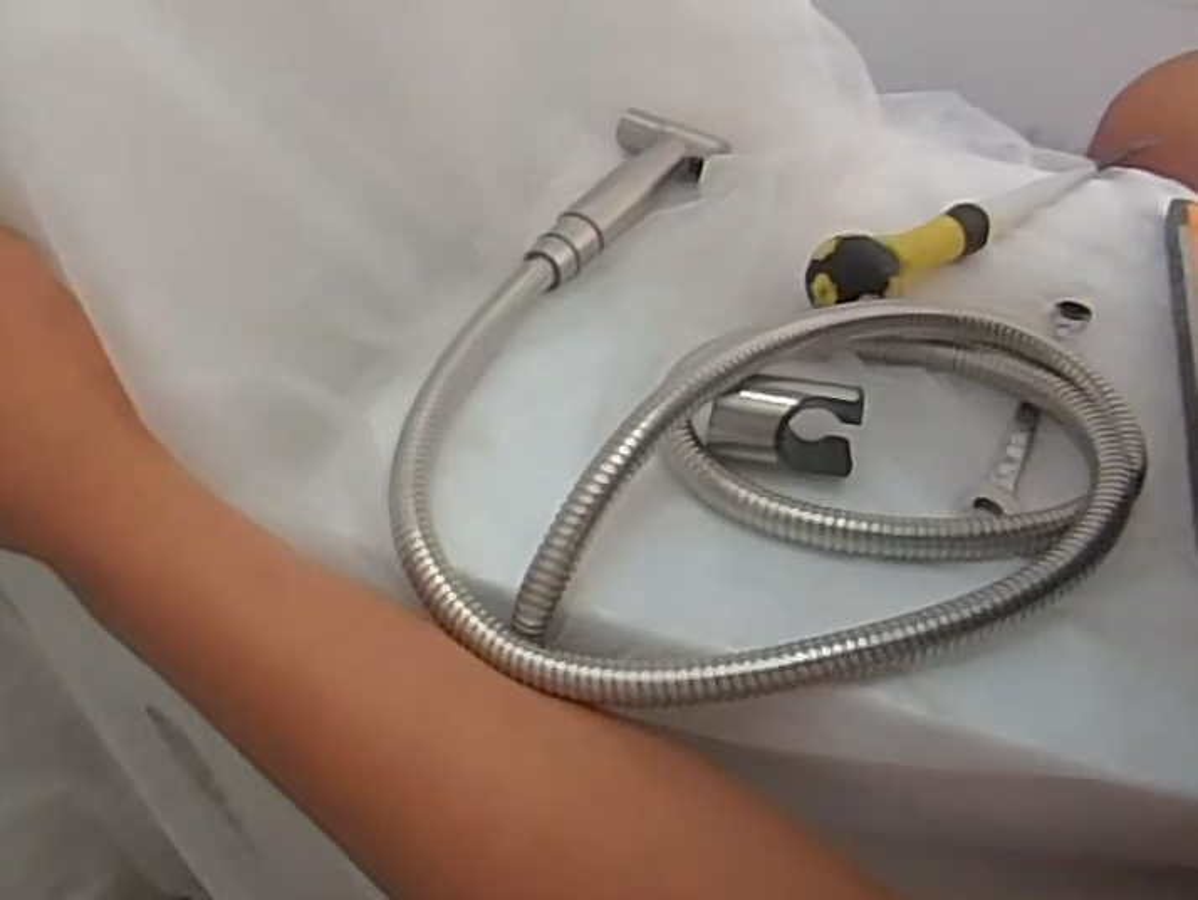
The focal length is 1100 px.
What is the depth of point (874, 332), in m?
0.379
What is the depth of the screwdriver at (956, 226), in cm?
48.8
